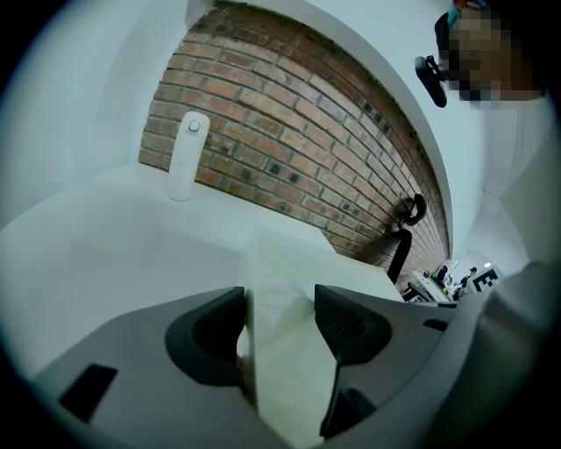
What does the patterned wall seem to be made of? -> Reddish-brown bricks
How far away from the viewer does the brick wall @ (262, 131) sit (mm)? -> About 395 mm.
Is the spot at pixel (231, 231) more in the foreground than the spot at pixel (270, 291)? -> Nope.
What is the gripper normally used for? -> Grasping and holding objects
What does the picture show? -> A fisheye view of a gripper with black fingertips at a pale folded sheet-like object, with a white surface, a slim white device and a brick wall beyond.
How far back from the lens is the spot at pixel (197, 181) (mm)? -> About 433 mm.
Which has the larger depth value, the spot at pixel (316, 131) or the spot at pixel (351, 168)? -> The spot at pixel (351, 168).
